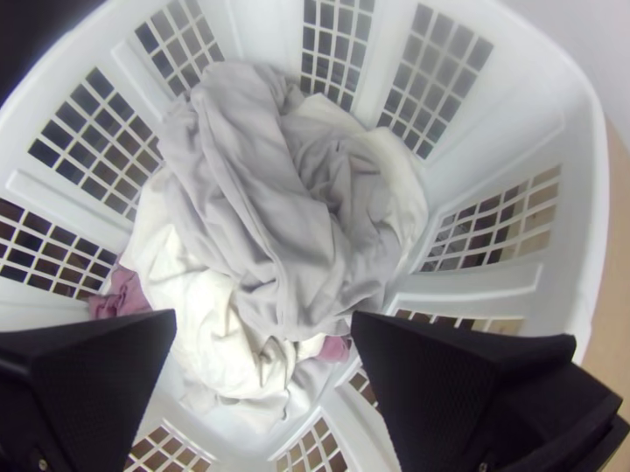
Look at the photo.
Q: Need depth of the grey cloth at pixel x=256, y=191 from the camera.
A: Roughly 9.3 inches.
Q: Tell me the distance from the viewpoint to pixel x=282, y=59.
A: Its depth is about 13.7 inches.
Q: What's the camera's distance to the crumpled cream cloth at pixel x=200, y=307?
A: The crumpled cream cloth at pixel x=200, y=307 sits about 10.4 inches away.
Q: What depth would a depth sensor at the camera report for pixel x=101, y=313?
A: Pixel x=101, y=313 sits about 11.7 inches away.
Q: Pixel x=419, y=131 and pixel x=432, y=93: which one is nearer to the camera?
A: I'd say pixel x=432, y=93.
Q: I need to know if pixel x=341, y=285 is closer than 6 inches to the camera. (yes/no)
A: No.
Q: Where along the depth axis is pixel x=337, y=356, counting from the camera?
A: It's 12.2 inches away.
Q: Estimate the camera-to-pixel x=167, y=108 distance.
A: Roughly 11.3 inches from the viewpoint.
